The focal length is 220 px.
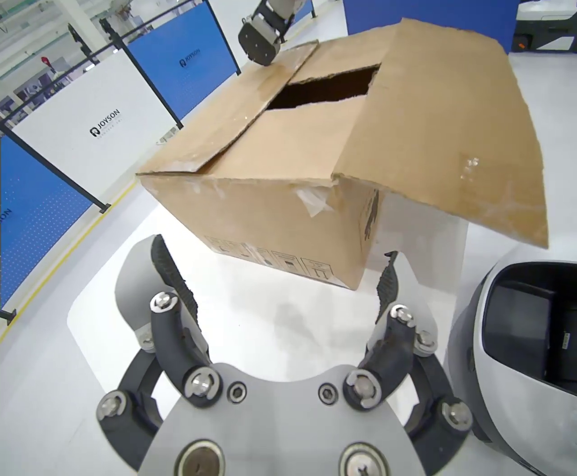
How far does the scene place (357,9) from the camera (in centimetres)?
73.2

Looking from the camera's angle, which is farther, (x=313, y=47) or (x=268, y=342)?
(x=313, y=47)

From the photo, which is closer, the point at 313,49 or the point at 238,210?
the point at 238,210

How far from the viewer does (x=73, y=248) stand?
84.10 inches

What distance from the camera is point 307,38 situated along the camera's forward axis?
3.453m

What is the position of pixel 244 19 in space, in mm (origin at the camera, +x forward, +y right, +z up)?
(3217, -560, 3566)

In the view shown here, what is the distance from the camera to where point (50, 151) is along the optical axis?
1.929m

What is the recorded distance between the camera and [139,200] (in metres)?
2.194

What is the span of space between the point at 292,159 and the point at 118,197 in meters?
2.993

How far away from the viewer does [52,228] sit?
2062 mm

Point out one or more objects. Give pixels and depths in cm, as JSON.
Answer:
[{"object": "box", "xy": [280, 217], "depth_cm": 18.3}]

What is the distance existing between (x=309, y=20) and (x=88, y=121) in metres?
4.790

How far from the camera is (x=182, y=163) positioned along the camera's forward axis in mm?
210

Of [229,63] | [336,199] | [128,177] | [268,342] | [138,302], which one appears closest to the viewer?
[138,302]

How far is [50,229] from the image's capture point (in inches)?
80.65

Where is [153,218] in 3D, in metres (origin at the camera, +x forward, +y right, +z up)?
(0.507, -0.302, 0.058)

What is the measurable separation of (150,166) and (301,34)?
511.9 cm

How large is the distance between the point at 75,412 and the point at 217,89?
3929mm
